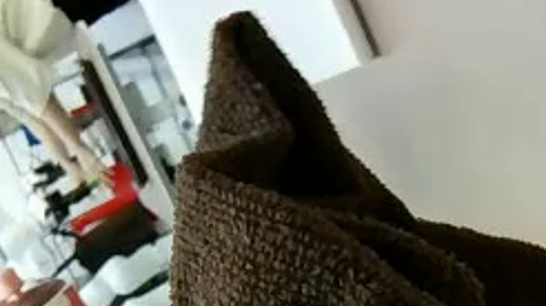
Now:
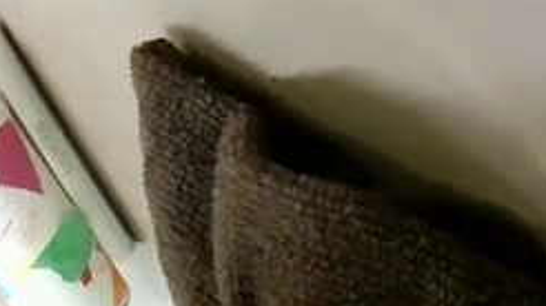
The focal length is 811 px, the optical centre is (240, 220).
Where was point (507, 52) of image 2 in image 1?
out of view
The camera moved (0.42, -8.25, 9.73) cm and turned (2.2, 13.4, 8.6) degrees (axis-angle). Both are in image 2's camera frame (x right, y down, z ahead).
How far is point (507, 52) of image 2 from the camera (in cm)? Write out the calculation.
In image 1: out of view, so can't triangulate
Depth ≈ 10.9 cm
